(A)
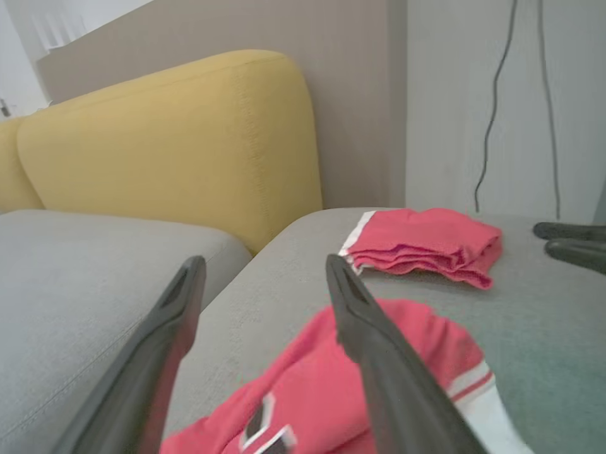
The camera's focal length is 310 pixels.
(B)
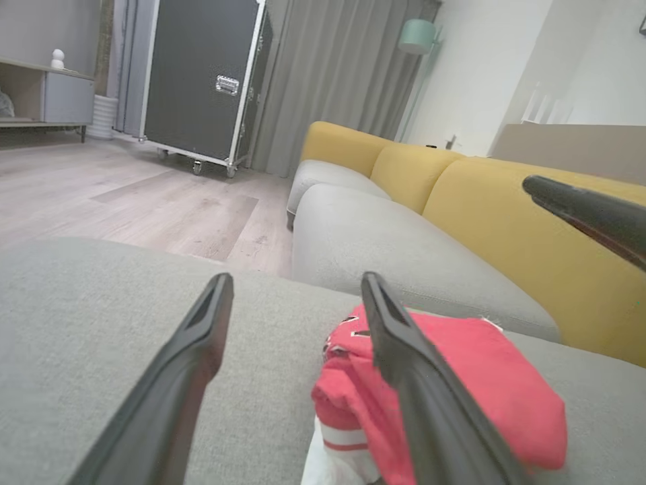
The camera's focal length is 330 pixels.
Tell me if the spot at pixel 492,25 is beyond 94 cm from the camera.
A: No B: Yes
B
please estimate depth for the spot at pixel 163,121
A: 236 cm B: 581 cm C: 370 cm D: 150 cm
A
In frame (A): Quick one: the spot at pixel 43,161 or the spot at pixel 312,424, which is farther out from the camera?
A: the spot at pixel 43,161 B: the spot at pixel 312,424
A
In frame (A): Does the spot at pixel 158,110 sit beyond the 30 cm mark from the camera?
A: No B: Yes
B
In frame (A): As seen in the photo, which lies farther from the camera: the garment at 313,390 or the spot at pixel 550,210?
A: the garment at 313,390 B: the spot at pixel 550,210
B
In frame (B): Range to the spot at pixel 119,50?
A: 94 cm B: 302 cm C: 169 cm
B
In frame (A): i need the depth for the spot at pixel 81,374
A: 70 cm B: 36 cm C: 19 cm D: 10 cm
B
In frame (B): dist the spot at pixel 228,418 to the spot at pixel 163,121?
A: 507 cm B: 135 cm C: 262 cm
C
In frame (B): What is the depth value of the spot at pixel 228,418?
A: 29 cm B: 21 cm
B
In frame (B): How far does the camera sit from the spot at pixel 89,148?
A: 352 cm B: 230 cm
B
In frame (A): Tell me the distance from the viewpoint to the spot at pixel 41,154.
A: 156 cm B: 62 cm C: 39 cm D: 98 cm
D
